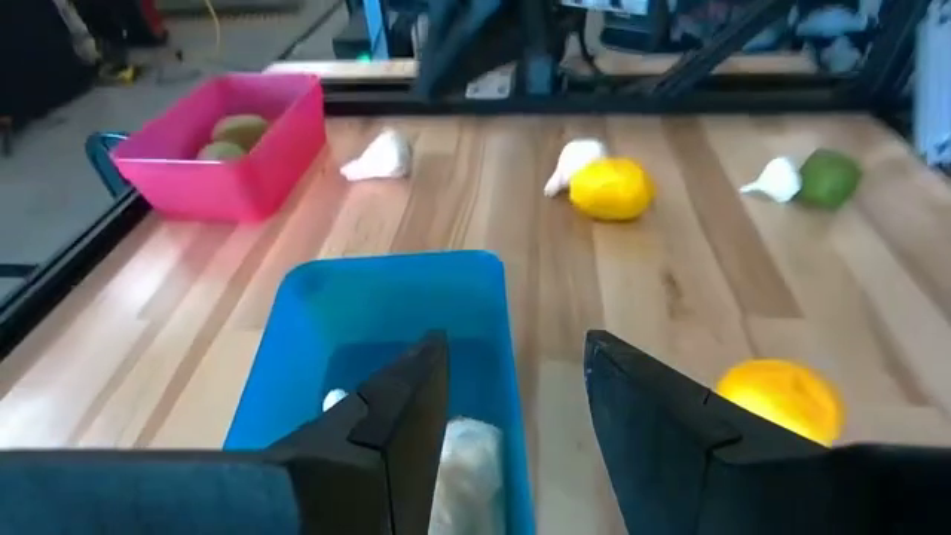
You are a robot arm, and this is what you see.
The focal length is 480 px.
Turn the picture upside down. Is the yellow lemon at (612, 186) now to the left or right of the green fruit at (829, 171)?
right
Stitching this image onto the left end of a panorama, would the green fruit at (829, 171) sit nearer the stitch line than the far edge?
yes
